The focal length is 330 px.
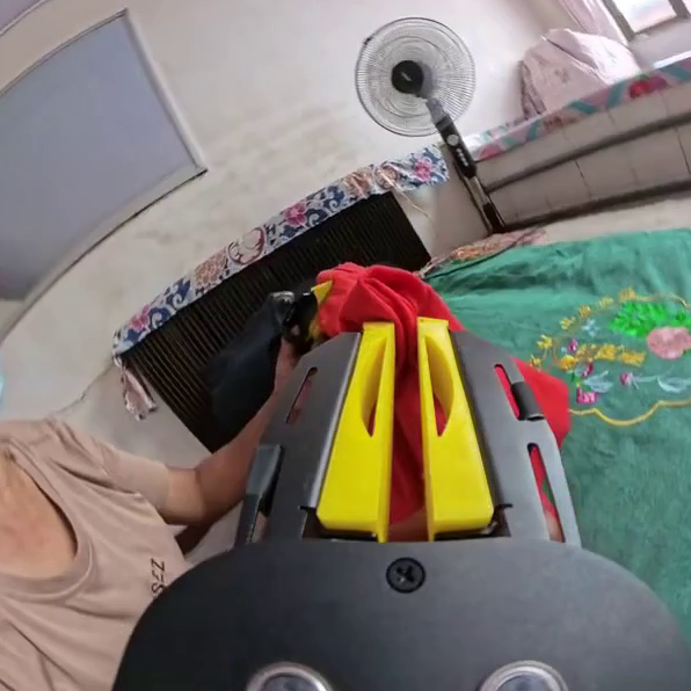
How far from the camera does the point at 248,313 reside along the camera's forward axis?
1.57 m

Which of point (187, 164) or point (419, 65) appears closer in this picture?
point (419, 65)

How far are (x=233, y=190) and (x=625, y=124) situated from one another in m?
1.90

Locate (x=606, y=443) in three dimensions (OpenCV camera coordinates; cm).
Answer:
(29.6, 12.0, 29.0)

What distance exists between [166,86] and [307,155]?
975 millimetres

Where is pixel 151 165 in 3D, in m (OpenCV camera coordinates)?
(-1.097, -0.929, 1.490)

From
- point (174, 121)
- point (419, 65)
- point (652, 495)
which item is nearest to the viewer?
point (652, 495)

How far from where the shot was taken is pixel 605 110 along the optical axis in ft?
2.77

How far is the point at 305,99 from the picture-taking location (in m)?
1.61

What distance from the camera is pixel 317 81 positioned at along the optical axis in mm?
1604

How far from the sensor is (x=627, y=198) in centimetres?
99.0

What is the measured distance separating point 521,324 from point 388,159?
5.133ft

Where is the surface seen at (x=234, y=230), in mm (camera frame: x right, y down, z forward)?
(-600, -591, 1648)

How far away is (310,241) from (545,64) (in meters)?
2.38

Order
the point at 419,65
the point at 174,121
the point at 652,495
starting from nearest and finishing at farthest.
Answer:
the point at 652,495
the point at 419,65
the point at 174,121

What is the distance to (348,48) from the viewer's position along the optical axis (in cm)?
159.8

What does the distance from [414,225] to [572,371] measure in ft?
4.92

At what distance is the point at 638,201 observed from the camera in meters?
0.94

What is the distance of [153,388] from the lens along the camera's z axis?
1532 mm

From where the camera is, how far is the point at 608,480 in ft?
0.84

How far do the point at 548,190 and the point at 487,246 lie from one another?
23.48 inches

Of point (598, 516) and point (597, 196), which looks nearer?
point (598, 516)

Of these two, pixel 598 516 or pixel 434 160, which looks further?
pixel 434 160
